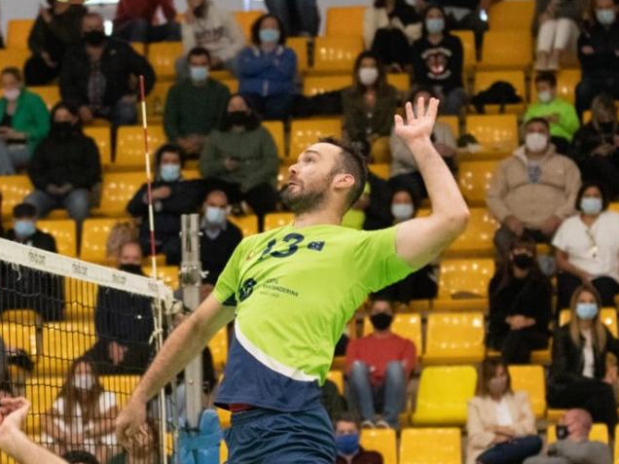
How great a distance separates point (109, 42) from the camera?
22.7 meters

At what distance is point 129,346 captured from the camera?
1631 centimetres

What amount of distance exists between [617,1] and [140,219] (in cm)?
726

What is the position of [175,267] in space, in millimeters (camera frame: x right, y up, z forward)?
(-1436, -377, 19725)

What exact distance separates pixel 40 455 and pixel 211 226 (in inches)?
502

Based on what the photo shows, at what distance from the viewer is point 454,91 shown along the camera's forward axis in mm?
22422

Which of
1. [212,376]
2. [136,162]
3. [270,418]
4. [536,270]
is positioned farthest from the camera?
[136,162]

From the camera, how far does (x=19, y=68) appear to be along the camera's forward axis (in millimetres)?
24040

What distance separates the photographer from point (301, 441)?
7686mm

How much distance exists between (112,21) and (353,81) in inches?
248

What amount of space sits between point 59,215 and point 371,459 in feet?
20.2

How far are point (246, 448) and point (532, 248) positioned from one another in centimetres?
1136

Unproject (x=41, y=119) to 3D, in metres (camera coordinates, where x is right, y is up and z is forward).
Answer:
(-3.24, 1.36, 22.09)

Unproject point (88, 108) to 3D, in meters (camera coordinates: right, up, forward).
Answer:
(-2.71, 1.52, 22.44)

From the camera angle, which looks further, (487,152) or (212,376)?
(487,152)

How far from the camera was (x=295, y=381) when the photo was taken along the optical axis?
779 centimetres

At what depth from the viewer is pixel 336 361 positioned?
18.3m

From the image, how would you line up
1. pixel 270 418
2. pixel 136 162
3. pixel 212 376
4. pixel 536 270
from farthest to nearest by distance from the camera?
pixel 136 162 → pixel 536 270 → pixel 212 376 → pixel 270 418

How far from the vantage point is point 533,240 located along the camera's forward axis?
19.5 metres

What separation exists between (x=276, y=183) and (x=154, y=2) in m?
5.89

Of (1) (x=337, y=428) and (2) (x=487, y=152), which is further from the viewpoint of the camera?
(2) (x=487, y=152)

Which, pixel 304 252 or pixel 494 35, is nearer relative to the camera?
pixel 304 252

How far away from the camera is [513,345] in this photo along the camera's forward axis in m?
18.4
